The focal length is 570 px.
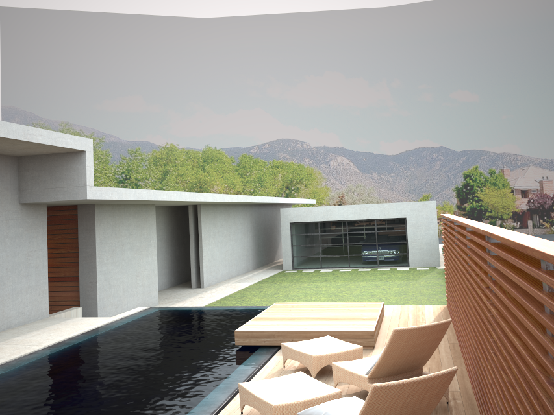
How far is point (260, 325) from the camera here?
8803 millimetres

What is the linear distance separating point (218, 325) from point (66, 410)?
4321 millimetres

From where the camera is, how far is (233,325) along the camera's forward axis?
33.5ft

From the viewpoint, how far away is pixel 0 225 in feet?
34.9

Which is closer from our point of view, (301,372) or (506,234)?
(506,234)

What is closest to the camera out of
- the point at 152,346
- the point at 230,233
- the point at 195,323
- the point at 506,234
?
the point at 506,234

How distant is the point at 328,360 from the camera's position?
22.1ft

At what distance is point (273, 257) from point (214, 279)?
360 inches

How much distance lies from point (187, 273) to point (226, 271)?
5.15ft

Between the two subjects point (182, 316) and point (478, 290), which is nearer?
point (478, 290)

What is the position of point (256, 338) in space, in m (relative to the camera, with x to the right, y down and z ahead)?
(-0.30, 1.88, 8.39)

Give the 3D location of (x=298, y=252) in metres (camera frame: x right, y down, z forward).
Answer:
(0.96, 2.02, 26.04)

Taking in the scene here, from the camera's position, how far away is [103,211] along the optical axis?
1416cm

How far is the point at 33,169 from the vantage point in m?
11.1

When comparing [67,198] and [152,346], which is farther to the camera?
[67,198]

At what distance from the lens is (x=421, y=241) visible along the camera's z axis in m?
24.6

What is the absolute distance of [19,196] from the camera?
11.1 m

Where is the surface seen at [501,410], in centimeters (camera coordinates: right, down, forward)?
(143, 129, 376)

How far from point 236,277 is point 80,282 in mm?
10547

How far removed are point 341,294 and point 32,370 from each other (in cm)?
1119

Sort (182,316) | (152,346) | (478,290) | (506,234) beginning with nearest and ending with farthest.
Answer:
(506,234), (478,290), (152,346), (182,316)

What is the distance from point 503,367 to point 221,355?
5.19m

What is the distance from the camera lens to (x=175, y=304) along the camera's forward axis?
16931 mm
